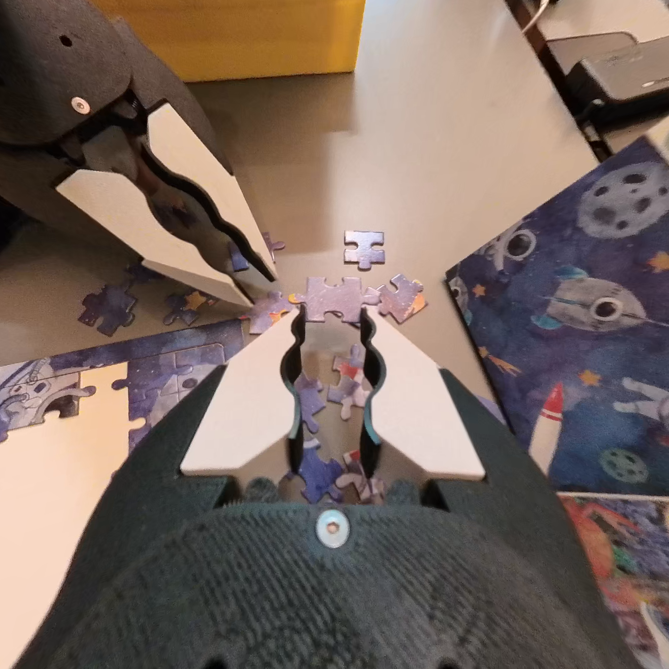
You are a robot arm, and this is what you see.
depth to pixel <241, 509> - 2.1in.
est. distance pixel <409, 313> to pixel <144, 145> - 7.0in.
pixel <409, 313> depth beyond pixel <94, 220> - 2.9in.
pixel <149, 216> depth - 5.5in.
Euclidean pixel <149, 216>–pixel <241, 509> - 5.8in.
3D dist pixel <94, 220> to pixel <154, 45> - 8.6in.
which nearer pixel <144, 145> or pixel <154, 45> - Pixel <144, 145>.
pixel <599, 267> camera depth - 5.4in.
